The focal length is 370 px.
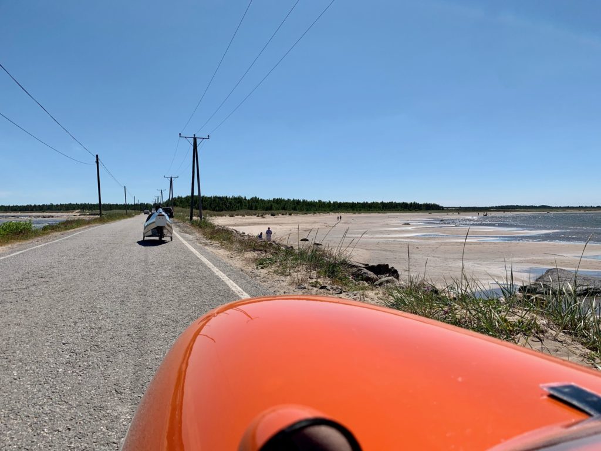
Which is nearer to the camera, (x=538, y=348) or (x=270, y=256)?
(x=538, y=348)

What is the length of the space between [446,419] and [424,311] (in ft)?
11.6

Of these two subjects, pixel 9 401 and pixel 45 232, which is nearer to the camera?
pixel 9 401

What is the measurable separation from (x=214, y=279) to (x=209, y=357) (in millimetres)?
5522

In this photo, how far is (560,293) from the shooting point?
4.63 metres

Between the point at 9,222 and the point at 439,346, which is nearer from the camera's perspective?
the point at 439,346

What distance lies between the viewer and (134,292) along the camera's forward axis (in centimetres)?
567

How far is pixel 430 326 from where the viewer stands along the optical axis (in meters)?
1.68

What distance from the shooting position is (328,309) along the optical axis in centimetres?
184

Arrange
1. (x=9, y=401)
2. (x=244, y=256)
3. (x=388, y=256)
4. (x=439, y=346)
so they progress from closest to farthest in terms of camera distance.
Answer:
1. (x=439, y=346)
2. (x=9, y=401)
3. (x=244, y=256)
4. (x=388, y=256)

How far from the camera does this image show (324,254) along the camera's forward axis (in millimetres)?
8844

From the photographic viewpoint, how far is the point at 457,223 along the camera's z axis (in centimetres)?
4672

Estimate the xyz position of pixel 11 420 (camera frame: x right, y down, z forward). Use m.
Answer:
(-1.79, 1.21, 2.28)

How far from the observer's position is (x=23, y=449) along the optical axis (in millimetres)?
2027

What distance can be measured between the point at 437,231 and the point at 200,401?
31.8 meters

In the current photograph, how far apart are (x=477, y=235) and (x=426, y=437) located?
96.3 feet

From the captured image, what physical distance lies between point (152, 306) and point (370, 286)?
3.61 m

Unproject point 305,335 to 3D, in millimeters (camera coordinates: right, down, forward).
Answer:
(20, 431, 1447)

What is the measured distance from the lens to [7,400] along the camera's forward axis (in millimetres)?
2500

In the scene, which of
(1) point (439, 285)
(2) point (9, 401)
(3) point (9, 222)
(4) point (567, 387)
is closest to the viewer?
(4) point (567, 387)

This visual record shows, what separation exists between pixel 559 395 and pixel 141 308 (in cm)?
473

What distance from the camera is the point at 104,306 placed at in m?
4.86

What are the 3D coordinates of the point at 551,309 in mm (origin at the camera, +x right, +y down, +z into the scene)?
(2914, 969, 4262)
